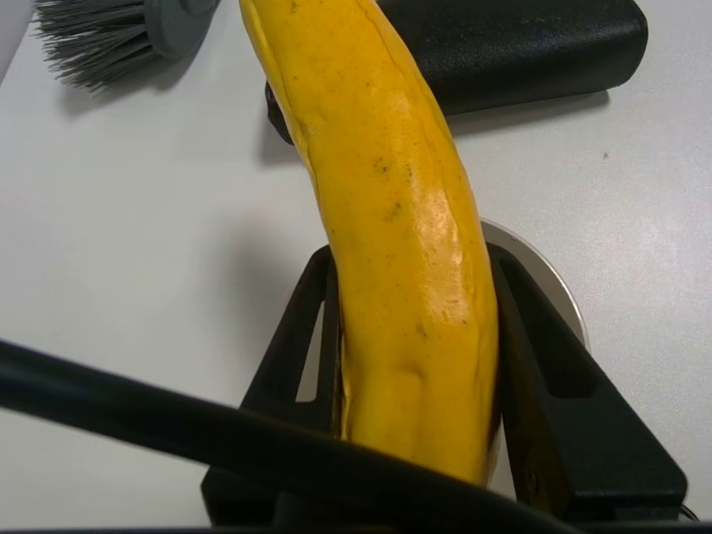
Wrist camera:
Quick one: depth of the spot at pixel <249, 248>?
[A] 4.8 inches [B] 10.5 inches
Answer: [B] 10.5 inches
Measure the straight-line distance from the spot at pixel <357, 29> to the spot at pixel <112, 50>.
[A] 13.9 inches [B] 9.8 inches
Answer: [B] 9.8 inches
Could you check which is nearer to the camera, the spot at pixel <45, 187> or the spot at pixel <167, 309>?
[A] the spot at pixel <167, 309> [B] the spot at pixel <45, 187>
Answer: [A] the spot at pixel <167, 309>
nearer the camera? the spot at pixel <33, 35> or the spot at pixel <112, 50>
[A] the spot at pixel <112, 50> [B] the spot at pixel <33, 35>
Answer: [A] the spot at pixel <112, 50>
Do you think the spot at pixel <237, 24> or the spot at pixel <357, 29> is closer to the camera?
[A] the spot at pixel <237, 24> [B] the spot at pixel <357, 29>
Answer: [B] the spot at pixel <357, 29>
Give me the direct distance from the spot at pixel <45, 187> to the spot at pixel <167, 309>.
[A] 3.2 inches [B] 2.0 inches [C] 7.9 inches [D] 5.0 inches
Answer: [D] 5.0 inches
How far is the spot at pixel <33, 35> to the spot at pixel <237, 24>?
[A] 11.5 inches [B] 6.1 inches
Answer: [B] 6.1 inches
